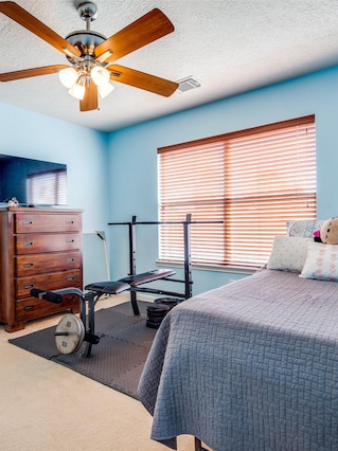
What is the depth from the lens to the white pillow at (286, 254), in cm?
244.3
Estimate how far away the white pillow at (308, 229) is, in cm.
262.7
